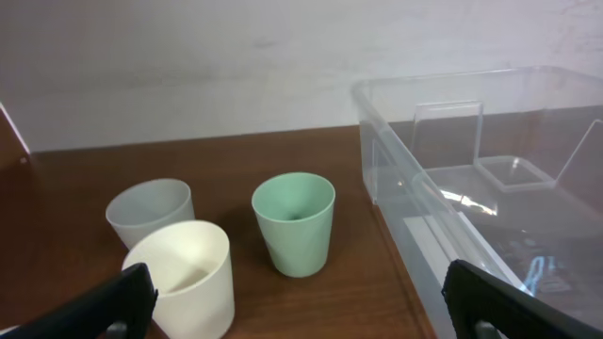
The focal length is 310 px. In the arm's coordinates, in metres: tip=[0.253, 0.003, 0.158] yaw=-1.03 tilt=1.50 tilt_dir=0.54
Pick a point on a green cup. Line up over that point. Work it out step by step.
Green cup: at (294, 198)
Going straight down, the gripper lands: below the picture
Gap right in the picture ≈ -0.015 m
Gap up in the picture ≈ 0.202 m
Picture right, in the arm's axes = (cos(yaw), sin(yaw)) = (cos(-1.03), sin(-1.03)) = (0.515, -0.857)
Picture up, in the arm's axes = (-sin(yaw), cos(yaw)) = (0.857, 0.515)
Move = gap right × picture right + gap up × picture up = -0.015 × (0.515, -0.857) + 0.202 × (0.857, 0.515) = (0.165, 0.117) m
Goal = tip + move = (0.253, 0.003) + (0.165, 0.117) = (0.418, 0.120) m
Length of the move = √(0.165² + 0.117²) = 0.202 m
Lined up before moving (within 0.02 m)? 0.202 ≥ 0.02, so no
